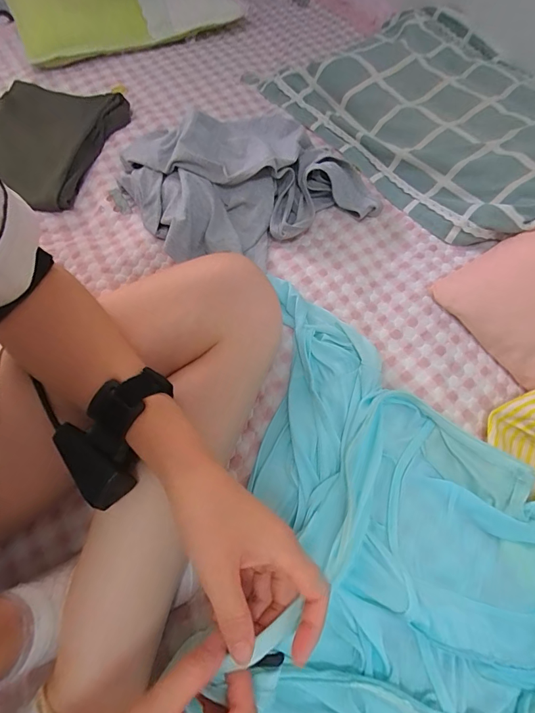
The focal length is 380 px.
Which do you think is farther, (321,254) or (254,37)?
(254,37)

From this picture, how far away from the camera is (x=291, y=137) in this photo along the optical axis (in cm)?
55.1

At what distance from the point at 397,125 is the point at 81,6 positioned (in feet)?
2.15

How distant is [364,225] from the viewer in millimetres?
520

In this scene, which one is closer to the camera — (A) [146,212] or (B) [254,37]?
(A) [146,212]

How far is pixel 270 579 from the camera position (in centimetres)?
28.0

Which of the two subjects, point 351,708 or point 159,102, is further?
point 159,102

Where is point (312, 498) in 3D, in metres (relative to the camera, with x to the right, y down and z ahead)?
(0.043, 0.132, 0.364)

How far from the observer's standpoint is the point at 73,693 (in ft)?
0.96

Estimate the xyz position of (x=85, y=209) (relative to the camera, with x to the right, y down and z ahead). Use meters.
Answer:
(-0.260, -0.213, 0.549)

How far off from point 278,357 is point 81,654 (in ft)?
0.98

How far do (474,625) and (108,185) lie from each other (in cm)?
66.7

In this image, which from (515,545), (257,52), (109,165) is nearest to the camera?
(515,545)

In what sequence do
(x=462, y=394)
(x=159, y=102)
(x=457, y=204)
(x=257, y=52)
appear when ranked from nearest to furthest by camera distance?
(x=462, y=394), (x=457, y=204), (x=159, y=102), (x=257, y=52)

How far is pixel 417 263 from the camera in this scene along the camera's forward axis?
492 mm

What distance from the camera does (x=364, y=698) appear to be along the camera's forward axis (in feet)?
1.01

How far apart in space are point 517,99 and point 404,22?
0.829ft

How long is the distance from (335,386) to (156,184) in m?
0.36

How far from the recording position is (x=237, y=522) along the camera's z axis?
25.3cm

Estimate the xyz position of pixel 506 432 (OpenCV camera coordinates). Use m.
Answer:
(0.250, 0.078, 0.389)

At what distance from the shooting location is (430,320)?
44.8 centimetres

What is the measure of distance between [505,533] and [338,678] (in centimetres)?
18.5

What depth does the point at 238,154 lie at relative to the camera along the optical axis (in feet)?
1.68
